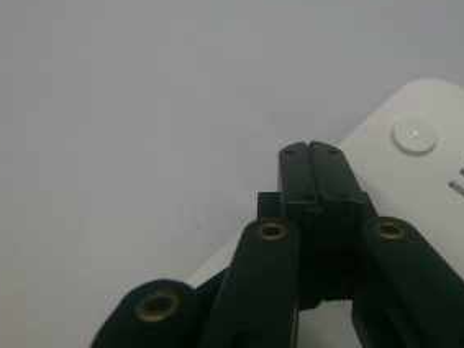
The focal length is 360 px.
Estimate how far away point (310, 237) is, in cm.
7.7
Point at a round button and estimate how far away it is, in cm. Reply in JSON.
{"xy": [415, 138], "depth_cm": 12.6}
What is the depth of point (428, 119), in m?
0.132
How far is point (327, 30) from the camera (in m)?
0.206
